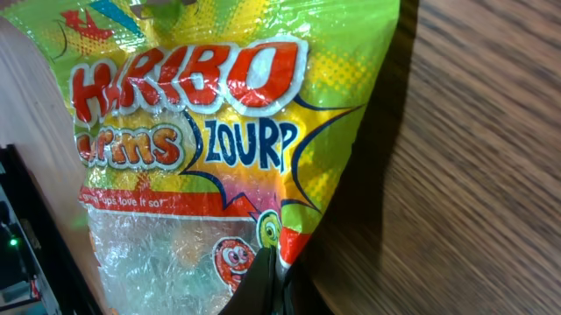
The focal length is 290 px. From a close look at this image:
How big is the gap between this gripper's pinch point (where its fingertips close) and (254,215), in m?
0.017

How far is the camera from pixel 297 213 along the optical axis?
7.9 cm

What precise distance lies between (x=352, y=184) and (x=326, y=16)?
5.0cm

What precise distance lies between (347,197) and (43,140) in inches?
12.72

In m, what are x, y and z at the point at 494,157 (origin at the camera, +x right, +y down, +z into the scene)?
(0.051, 0.000, 0.067)

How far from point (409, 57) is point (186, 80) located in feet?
0.227

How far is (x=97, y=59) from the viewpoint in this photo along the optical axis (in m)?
0.125

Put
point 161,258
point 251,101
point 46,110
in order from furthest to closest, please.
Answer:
point 46,110 → point 161,258 → point 251,101

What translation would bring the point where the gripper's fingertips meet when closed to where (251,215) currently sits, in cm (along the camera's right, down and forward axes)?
(-0.9, -1.5, 0.2)

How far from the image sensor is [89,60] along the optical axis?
0.416 ft

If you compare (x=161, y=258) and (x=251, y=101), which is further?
(x=161, y=258)

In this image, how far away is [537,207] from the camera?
64 mm

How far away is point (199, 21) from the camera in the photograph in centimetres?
10.2

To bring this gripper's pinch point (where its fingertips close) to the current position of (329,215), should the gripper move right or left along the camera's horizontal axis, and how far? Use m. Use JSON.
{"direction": "right", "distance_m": 0.018}

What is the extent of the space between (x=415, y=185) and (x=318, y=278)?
0.052m

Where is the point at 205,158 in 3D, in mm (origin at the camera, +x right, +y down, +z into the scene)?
(-26, 1, 101)

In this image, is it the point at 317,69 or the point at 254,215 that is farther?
the point at 254,215

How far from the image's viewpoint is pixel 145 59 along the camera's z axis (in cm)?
11.2

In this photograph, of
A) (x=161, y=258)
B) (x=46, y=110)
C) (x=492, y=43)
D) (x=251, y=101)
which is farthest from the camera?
(x=46, y=110)

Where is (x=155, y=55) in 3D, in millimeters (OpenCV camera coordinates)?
(-48, -39, 110)

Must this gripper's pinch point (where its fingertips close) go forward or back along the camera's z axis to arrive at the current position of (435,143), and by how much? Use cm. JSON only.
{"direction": "back", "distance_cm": 2.1}

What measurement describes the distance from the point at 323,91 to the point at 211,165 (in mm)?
48

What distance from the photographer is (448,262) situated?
0.077 m

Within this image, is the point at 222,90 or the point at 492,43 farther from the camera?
the point at 222,90

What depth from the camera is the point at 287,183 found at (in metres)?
0.079

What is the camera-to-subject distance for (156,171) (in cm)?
11.4

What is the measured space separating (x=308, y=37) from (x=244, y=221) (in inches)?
2.49
